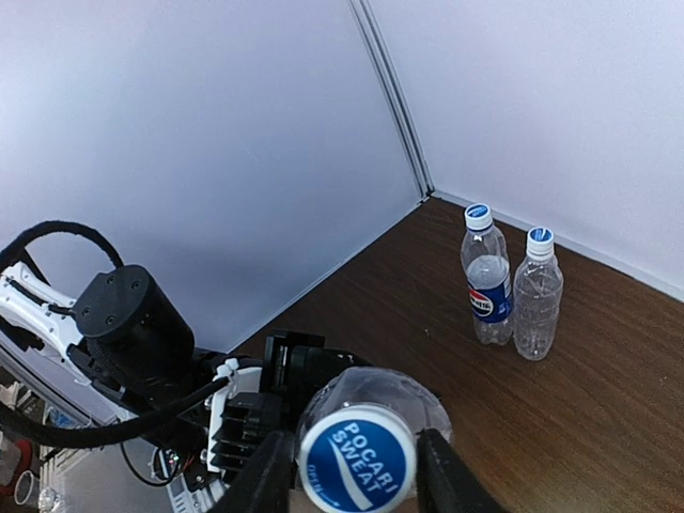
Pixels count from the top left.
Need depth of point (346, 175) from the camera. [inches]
31.1 inches
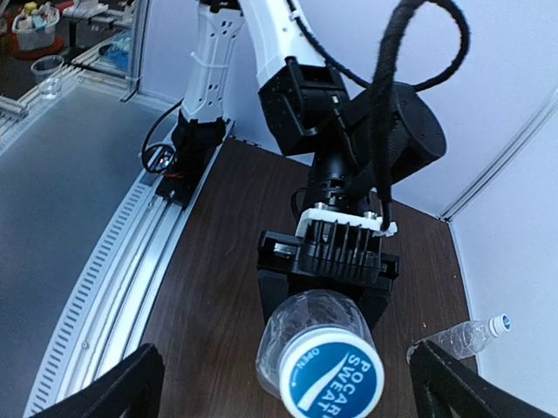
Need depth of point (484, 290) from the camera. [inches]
24.9 inches
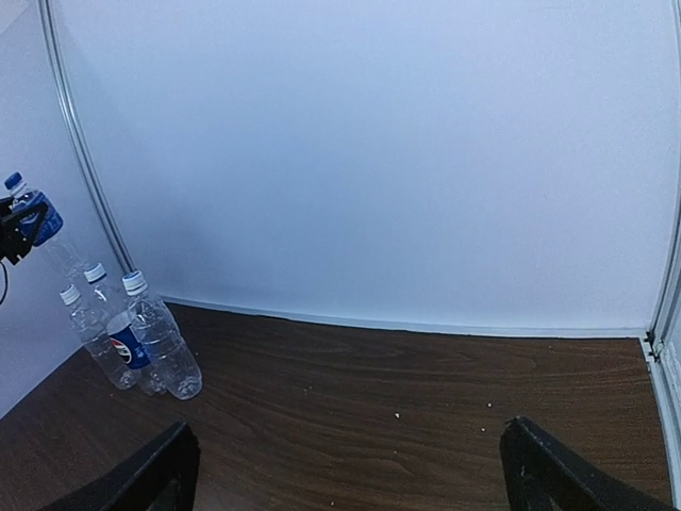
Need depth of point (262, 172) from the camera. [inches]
22.2 inches
